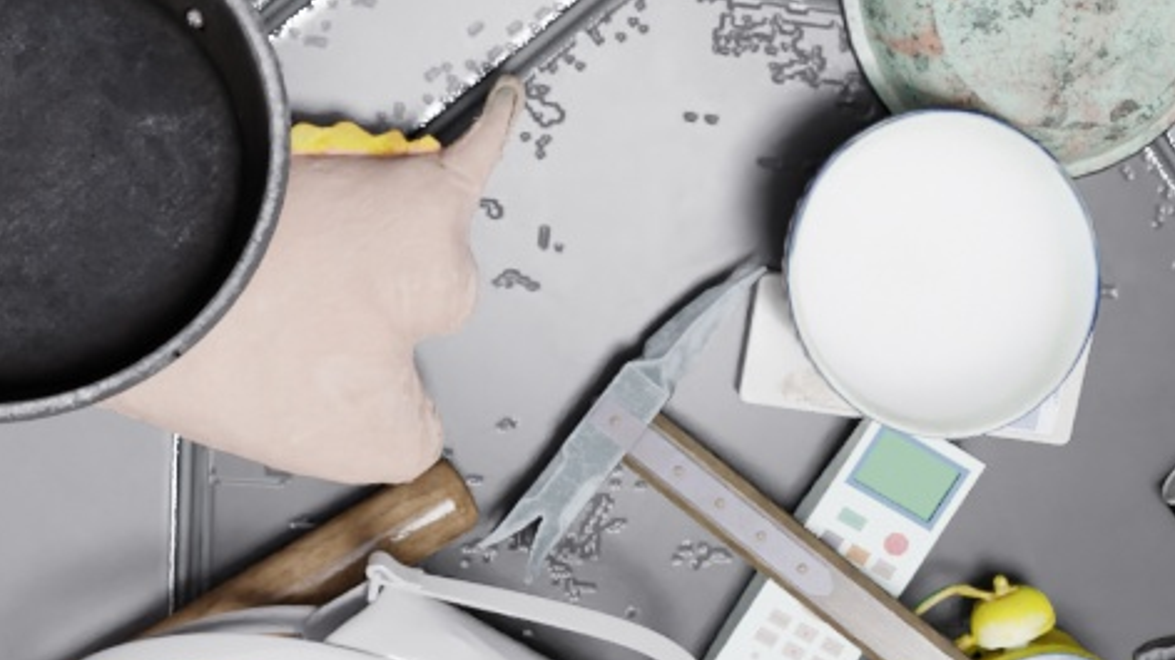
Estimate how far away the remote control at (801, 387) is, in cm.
89.2
